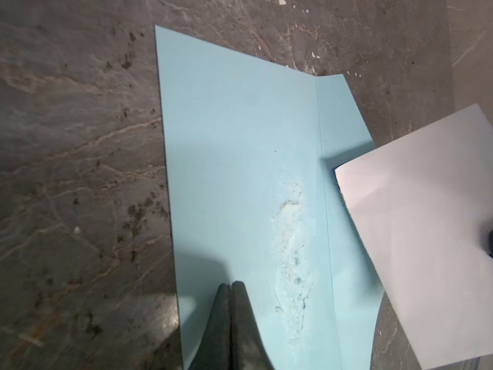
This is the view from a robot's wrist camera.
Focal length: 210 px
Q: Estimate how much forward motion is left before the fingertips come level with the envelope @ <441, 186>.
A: approximately 4.6 cm
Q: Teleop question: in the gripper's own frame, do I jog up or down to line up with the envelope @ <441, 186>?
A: up
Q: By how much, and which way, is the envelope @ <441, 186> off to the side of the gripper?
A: right by 12.6 cm
